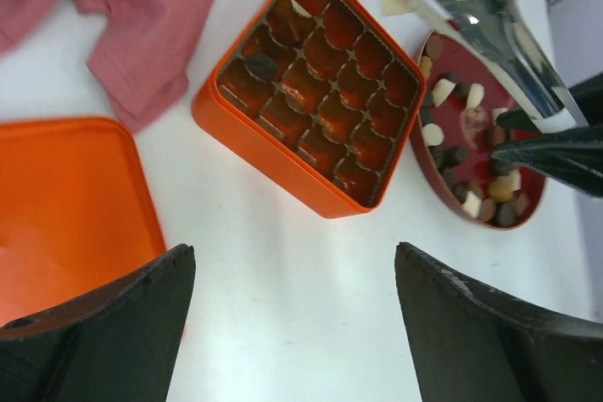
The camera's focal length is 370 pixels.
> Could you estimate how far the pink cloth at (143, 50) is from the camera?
Estimated at 26.8 centimetres.
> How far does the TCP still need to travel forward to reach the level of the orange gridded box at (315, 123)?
Estimated 18.1 centimetres.
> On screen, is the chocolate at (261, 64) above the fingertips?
Yes.
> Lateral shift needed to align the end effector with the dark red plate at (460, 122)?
About 22.9 centimetres right, I think.
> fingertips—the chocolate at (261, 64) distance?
The chocolate at (261, 64) is 21.3 centimetres away.
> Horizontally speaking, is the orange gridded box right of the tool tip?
yes
